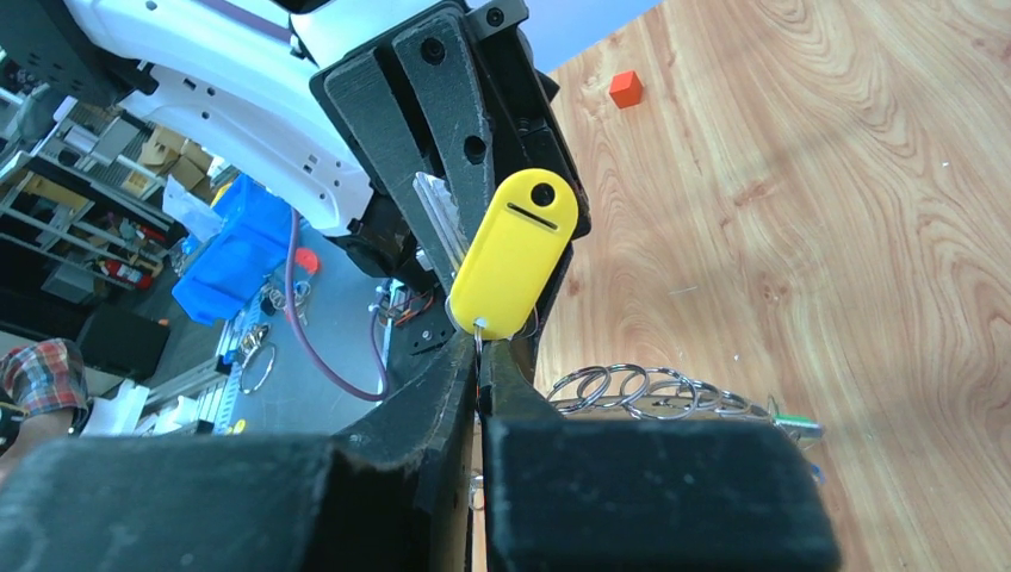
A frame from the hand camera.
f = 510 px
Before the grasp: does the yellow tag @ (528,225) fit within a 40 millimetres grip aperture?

yes

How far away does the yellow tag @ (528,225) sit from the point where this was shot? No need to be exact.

around 13 centimetres

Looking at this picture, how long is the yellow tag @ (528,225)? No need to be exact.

around 5 centimetres

